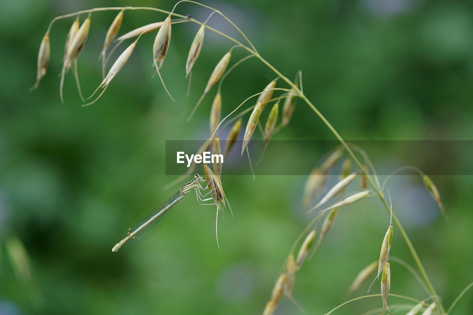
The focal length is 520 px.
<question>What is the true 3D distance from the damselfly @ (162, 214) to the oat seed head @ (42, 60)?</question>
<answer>71 mm</answer>
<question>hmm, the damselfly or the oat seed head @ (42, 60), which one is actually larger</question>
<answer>the damselfly</answer>
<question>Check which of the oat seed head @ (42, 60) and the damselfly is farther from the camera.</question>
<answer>the damselfly</answer>
